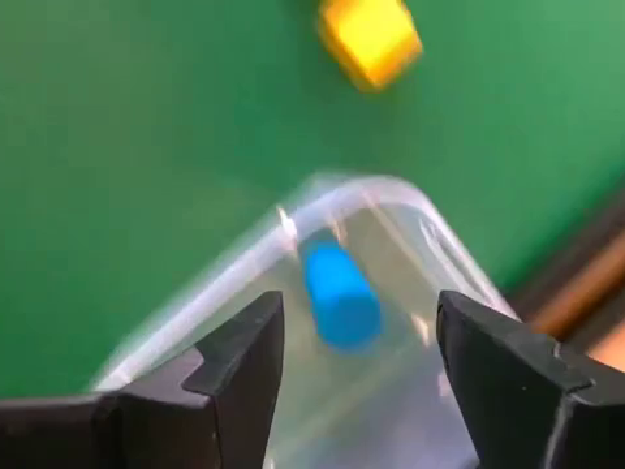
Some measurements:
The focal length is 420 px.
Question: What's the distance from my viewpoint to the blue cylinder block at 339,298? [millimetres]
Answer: The depth is 185 mm.

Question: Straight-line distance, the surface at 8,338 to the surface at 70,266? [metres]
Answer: Around 0.055 m, point to point.

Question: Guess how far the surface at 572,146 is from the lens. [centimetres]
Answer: It's 24.8 cm away.

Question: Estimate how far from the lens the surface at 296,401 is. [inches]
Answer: 10.5 in.

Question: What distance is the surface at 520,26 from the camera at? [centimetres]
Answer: Roughly 22.6 cm.

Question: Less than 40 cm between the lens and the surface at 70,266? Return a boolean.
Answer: True

